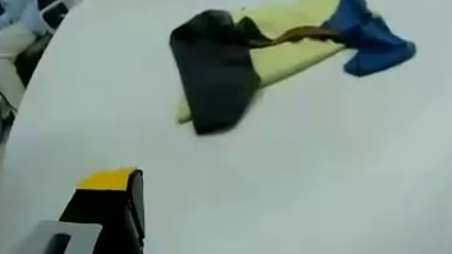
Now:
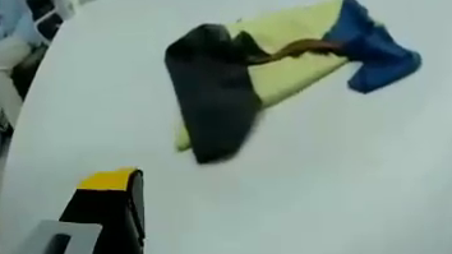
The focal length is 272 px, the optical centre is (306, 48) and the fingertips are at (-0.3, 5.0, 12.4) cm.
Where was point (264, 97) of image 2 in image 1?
[263, 77]
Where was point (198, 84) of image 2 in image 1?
[201, 64]
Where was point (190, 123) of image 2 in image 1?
[192, 97]
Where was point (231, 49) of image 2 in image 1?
[234, 32]
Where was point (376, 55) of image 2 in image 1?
[372, 43]
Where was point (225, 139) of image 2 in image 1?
[224, 114]
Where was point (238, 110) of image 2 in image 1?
[238, 87]
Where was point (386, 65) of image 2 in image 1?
[381, 52]
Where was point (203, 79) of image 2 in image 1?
[206, 59]
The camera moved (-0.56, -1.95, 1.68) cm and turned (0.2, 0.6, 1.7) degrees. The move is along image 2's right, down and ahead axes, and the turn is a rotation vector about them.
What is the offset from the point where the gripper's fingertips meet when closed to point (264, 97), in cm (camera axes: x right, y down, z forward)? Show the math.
Match in image 1: (263, 77)
Lens distortion: small
With the camera's turn undone = (263, 77) rotated by (-0.2, -0.6, -1.7) degrees = (261, 79)
Disparity in y = 79 - 97 = -18 px
Pixels from centre = 79 - 48 = 31 px
Depth = (focal length * move down - pixels from centre * move ahead) / disparity = (272 * (-1.95) - 31 * 1.68) / (-18) = (-530.4 - 52.08) / (-18) = -582.48 / (-18) = 32.4 cm
Right of the camera: about -5.1 cm
Down from the camera: about 6.0 cm
From the fingertips = (right, down, depth) - fingertips = (-5.1, 6.0, 32.4) - (-0.3, 5.0, 12.4) = (-4.8, 1.0, 20.0) cm
Between the fingers? no
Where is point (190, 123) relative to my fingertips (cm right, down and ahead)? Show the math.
Match in image 1: (192, 97)
Lens distortion: too large to triangulate
Depth: about 26.7 cm
Right of the camera: about -12.5 cm
Down from the camera: about 8.1 cm
From the fingertips = (right, down, depth) - fingertips = (-12.5, 8.1, 26.7) - (-0.3, 5.0, 12.4) = (-12.2, 3.1, 14.3) cm
Between the fingers? no
